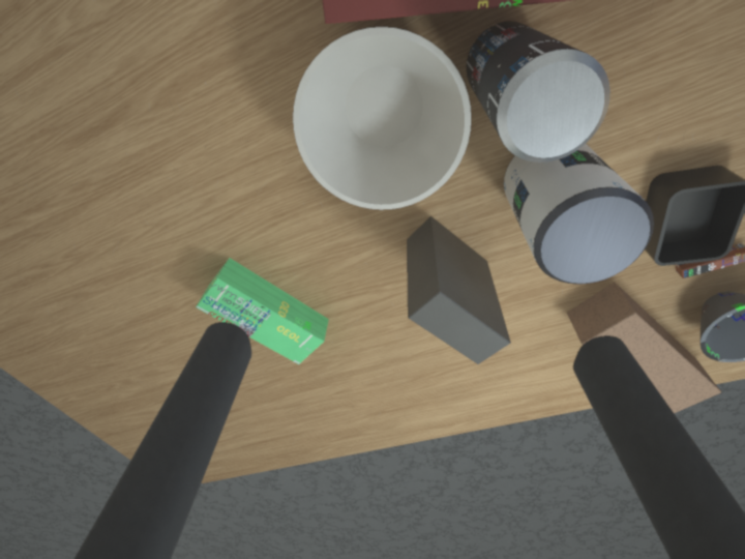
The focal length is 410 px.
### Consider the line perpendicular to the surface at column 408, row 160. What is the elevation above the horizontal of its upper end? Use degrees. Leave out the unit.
26

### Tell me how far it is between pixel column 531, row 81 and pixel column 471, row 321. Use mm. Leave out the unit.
171

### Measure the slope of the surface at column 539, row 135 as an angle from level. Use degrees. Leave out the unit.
0

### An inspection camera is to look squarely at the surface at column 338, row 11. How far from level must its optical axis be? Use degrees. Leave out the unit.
90

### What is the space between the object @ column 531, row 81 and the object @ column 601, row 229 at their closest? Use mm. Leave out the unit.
40

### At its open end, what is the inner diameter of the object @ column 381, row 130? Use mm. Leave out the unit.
114

